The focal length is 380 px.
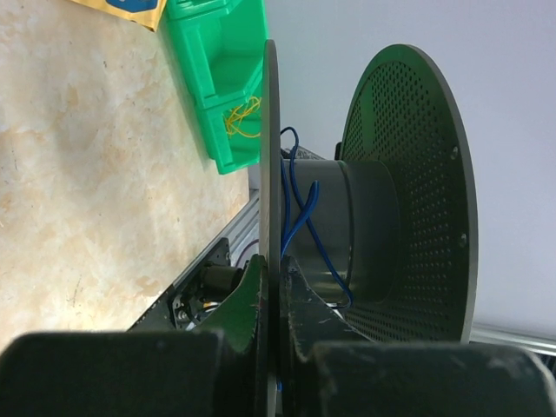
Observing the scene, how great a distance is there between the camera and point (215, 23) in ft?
1.931

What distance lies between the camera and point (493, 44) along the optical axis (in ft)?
2.101

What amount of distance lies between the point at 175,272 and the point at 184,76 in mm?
279

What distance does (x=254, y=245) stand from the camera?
2.840 ft

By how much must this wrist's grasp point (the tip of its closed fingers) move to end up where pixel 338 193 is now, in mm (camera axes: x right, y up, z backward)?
(30, 27, -35)

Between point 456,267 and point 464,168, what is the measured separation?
1.33 inches

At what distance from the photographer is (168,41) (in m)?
0.477

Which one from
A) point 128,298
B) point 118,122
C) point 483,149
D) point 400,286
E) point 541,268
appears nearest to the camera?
point 400,286

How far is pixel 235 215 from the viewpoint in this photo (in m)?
0.763

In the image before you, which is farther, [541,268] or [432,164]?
[541,268]

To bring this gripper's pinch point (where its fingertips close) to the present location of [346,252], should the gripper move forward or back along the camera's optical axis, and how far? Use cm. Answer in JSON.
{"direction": "forward", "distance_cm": 2.9}

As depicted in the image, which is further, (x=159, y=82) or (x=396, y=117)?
(x=159, y=82)

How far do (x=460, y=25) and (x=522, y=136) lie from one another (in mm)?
230

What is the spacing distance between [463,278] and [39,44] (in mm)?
353

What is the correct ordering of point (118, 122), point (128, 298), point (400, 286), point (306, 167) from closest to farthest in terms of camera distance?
point (400, 286), point (306, 167), point (118, 122), point (128, 298)

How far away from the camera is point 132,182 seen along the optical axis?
0.439m

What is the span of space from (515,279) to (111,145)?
81.9 centimetres

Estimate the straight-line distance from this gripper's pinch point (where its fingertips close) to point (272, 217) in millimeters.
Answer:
35

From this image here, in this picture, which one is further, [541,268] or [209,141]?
[541,268]

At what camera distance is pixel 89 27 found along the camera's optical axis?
1.160 ft

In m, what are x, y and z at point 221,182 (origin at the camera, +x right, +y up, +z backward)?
(-0.103, 0.046, -0.678)

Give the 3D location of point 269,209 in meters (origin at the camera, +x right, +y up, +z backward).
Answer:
(-0.003, 0.000, -0.119)

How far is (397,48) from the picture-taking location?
0.180 m

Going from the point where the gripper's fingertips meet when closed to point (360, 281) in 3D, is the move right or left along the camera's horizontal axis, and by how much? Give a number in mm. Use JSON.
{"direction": "right", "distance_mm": 40}

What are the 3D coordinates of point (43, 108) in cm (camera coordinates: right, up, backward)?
(-19.9, 8.5, -31.5)

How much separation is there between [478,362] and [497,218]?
32.98 inches

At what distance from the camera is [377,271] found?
6.97 inches
